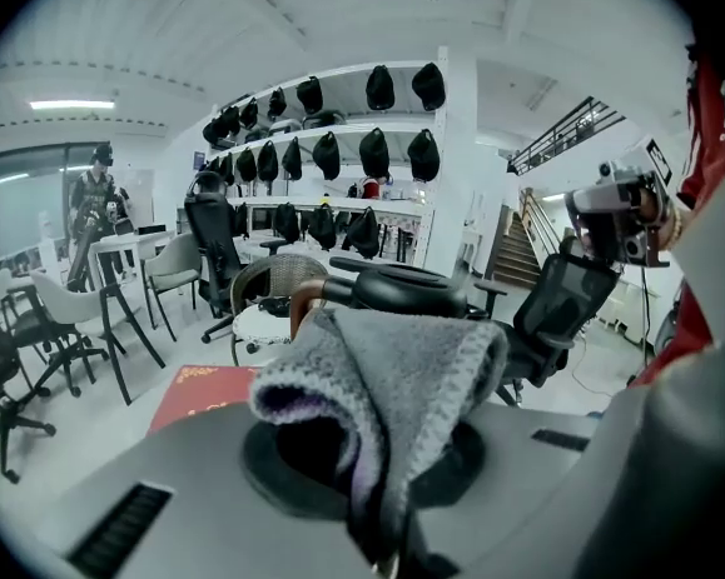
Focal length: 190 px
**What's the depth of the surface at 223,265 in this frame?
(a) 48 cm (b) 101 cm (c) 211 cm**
(b)

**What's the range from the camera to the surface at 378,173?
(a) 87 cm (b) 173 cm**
(a)

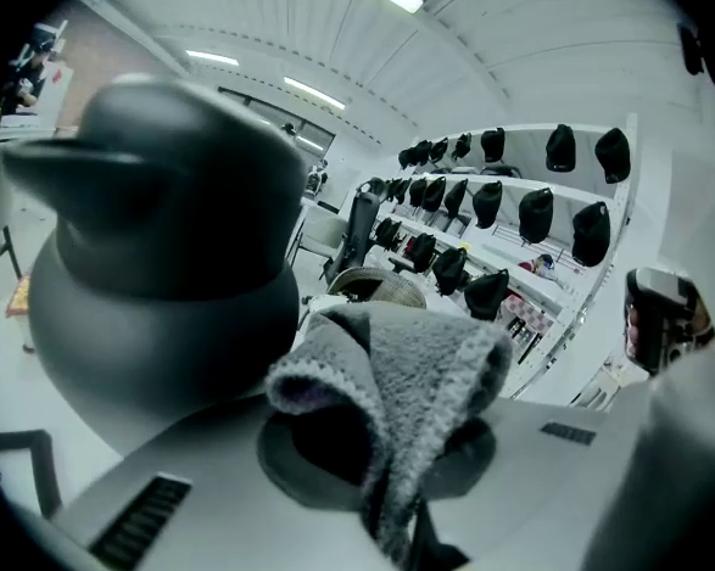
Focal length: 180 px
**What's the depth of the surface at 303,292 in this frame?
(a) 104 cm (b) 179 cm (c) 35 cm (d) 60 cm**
(b)

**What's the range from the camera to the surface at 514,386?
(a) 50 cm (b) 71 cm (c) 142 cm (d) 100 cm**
(a)

